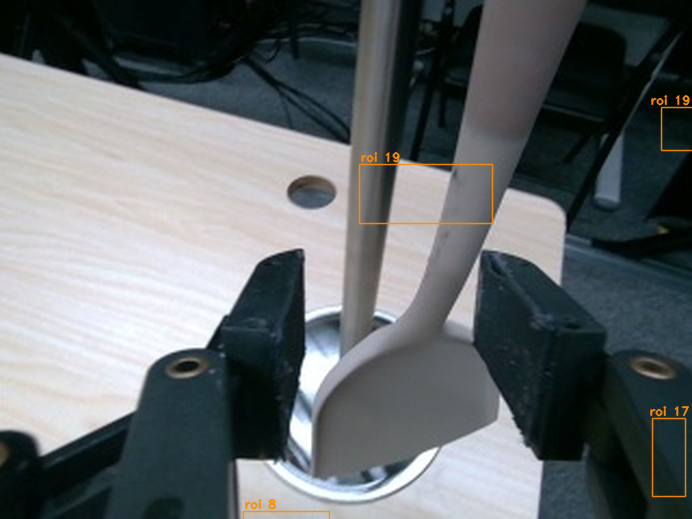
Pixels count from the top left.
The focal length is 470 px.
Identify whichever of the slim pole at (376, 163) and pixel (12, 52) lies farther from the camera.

Pixel (12, 52).

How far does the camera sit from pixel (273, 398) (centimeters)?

7.4 cm.

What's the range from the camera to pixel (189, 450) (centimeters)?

5.2 cm.

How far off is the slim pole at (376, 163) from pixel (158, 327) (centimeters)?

27.2 cm.

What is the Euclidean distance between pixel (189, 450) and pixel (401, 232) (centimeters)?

40.7 cm.

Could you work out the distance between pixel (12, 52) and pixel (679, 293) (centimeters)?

190.2 cm.

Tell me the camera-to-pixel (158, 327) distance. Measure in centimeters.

37.5 cm.

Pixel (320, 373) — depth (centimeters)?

34.9 cm.

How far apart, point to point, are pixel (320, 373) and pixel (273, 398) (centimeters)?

28.2 cm.

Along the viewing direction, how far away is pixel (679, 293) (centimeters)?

118.4 cm.

